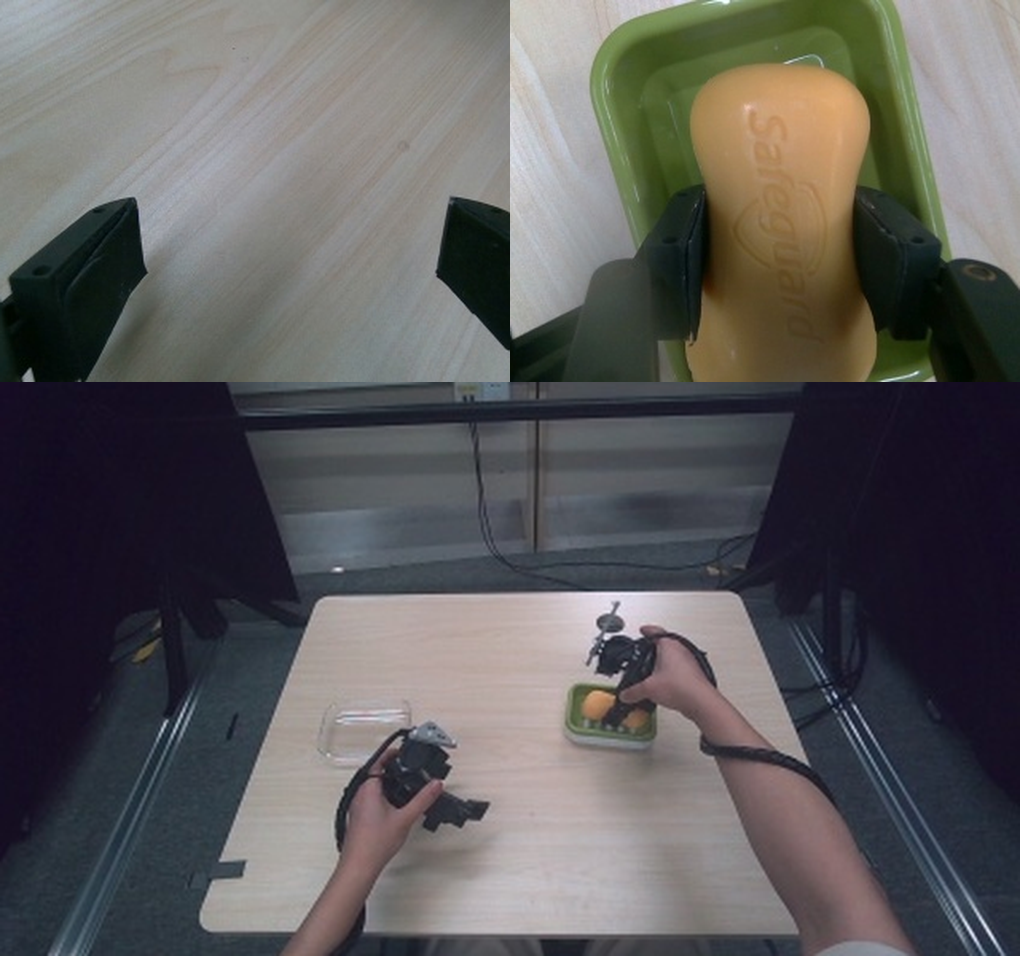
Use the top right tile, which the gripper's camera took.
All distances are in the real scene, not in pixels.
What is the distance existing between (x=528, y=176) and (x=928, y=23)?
169mm

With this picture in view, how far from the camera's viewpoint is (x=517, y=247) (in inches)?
5.34

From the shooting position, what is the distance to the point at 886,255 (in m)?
0.075

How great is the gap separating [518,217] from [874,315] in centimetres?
13.7

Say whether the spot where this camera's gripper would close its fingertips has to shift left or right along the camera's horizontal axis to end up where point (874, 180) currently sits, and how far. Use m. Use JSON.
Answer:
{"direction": "right", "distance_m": 0.035}

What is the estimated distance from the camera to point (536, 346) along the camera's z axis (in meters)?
0.059

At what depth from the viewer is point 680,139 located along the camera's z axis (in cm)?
12.9

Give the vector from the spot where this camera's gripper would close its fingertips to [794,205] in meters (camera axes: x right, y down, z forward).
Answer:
(0.003, -0.003, -0.034)

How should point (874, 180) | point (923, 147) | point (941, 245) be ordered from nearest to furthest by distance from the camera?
1. point (941, 245)
2. point (923, 147)
3. point (874, 180)

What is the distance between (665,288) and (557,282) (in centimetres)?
9.4

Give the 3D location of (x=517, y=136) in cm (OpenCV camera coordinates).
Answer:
(-9.8, -2.2, 13.2)

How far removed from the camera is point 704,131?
3.17 inches

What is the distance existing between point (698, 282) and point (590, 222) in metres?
0.078

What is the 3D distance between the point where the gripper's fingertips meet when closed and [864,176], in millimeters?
36

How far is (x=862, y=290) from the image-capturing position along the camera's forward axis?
8.7cm

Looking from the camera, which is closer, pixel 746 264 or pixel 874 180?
pixel 746 264

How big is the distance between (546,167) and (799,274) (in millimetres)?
113

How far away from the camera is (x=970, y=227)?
0.146 m

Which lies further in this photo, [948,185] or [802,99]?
[948,185]

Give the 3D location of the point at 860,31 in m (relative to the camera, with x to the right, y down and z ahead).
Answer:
(0.029, -0.050, 0.109)

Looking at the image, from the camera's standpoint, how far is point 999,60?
0.461 ft

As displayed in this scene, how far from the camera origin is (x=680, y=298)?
0.235 feet

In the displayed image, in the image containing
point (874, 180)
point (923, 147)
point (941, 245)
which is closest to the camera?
point (941, 245)

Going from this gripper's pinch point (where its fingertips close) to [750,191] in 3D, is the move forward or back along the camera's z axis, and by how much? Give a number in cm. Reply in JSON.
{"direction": "back", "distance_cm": 3.5}

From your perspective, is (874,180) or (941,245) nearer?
(941,245)

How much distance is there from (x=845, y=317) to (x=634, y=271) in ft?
0.166

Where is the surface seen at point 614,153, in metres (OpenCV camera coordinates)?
(-0.045, -0.011, 0.101)
